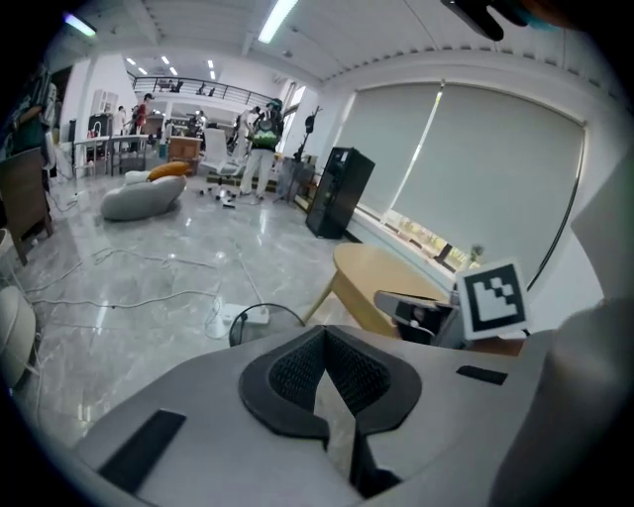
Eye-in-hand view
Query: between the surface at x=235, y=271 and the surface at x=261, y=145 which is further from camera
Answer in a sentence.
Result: Of the two, the surface at x=235, y=271 and the surface at x=261, y=145, the farther is the surface at x=261, y=145.
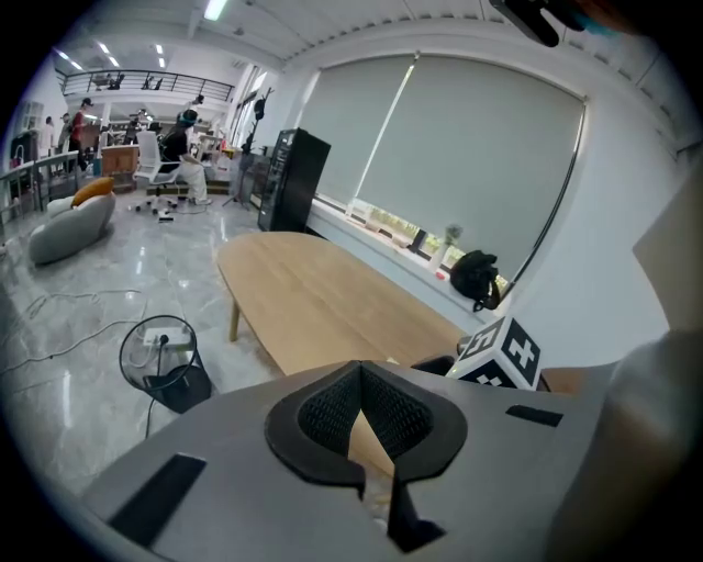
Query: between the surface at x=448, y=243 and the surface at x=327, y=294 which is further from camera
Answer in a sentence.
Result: Of the two, the surface at x=448, y=243 and the surface at x=327, y=294, the farther is the surface at x=448, y=243.
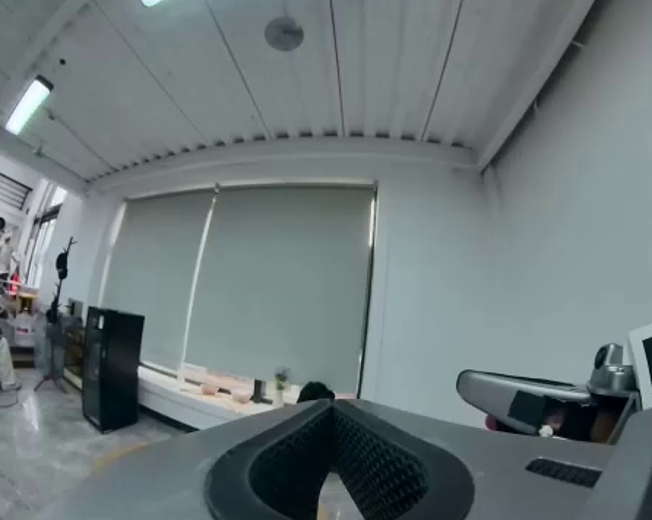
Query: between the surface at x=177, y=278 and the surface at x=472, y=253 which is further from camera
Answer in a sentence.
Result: Of the two, the surface at x=177, y=278 and the surface at x=472, y=253, the farther is the surface at x=177, y=278.
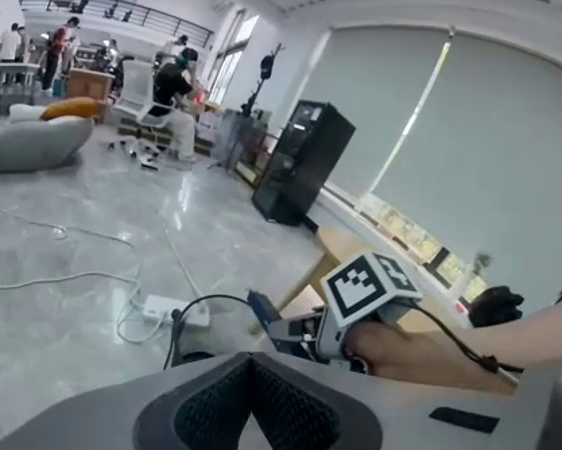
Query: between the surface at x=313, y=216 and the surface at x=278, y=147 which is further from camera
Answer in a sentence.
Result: Of the two, the surface at x=313, y=216 and the surface at x=278, y=147, the farther is the surface at x=313, y=216.
